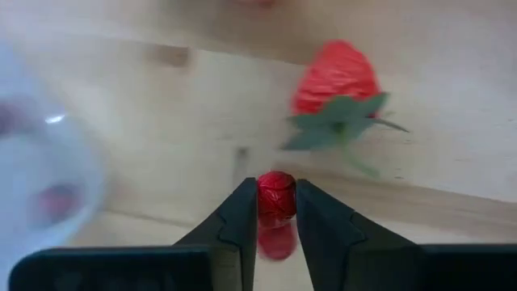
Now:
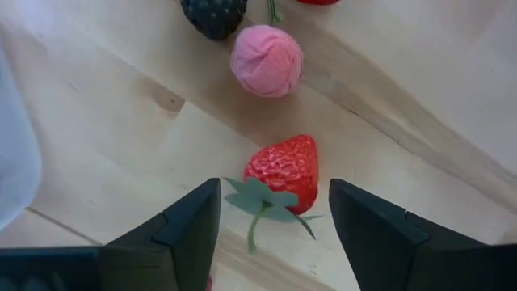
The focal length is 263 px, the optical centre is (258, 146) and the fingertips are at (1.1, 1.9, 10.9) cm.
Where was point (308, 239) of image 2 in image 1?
[377, 143]
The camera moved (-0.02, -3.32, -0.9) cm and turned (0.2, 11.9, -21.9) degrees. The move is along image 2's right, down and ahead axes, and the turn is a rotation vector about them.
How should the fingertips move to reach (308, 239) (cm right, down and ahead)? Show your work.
Match in image 1: (377, 143)
Lens distortion: small
With the camera's turn undone = (377, 143) rotated by (-0.2, -11.9, 21.9) degrees = (310, 176)
Disparity in y = 176 - 239 = -63 px
Pixels from centre = 176 - 146 = 30 px
Depth = (focal length × move down - pixels from centre × move ahead) / disparity = (263 × (-3.32) - 30 × (-0.9)) / (-63) = (-873.16 - (-27)) / (-63) = -846.16 / (-63) = 13.4 cm
Right of the camera = (x - centre x) × depth / focal length = (308 - 258) × 13.4 / 263 = 2.5 cm
Down from the camera = (y - centre y) × depth / focal length = (239 - 146) × 13.4 / 263 = 4.7 cm
From the fingertips = (right, down, depth) - fingertips = (2.5, 4.7, 13.4) - (1.1, 1.9, 10.9) = (1.4, 2.8, 2.5) cm
Would the fingertips close on that exact spot? no
